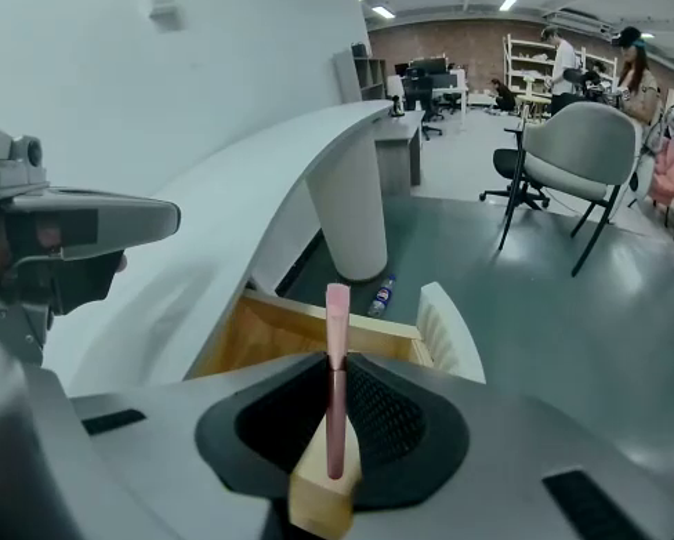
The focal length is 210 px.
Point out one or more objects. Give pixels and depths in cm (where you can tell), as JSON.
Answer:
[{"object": "drawer", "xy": [253, 341], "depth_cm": 36.7}, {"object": "thin pink stick", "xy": [339, 316]}]

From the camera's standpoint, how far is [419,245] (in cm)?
111.4

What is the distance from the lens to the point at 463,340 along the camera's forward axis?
0.458 feet

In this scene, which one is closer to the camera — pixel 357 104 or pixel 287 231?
pixel 357 104

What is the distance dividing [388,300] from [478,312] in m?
0.396

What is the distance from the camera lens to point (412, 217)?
1277 mm

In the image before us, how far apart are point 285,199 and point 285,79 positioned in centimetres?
99.1

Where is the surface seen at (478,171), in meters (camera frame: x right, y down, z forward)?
(1.550, -1.038, 1.872)

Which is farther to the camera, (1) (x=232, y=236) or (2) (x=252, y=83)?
(2) (x=252, y=83)

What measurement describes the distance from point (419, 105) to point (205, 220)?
11.616ft

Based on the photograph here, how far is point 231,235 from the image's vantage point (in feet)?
0.622

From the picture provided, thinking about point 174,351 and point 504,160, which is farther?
point 504,160

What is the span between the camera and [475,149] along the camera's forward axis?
87.77 inches

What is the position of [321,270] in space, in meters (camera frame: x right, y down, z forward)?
(-0.088, 0.001, 1.157)

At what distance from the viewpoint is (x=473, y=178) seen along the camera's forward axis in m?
1.801

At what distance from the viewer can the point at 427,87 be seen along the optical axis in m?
2.210

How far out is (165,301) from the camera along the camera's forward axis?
0.149 meters

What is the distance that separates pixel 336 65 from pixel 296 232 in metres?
1.118
